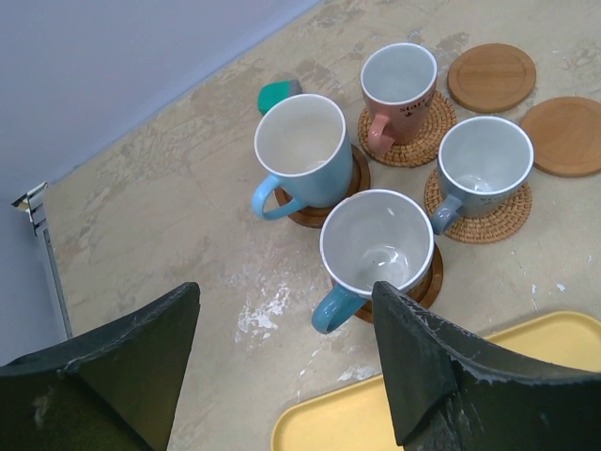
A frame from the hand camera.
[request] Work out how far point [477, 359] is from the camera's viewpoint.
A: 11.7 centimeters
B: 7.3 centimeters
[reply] B
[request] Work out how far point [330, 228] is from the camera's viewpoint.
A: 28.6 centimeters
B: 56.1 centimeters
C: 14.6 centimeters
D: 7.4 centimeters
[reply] A
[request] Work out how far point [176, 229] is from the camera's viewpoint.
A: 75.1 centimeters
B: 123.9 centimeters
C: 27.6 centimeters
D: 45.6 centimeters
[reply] D
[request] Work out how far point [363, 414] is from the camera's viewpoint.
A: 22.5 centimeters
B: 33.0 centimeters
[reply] B
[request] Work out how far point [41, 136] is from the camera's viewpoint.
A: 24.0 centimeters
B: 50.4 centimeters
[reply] B
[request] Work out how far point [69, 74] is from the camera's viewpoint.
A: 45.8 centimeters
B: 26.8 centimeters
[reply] A
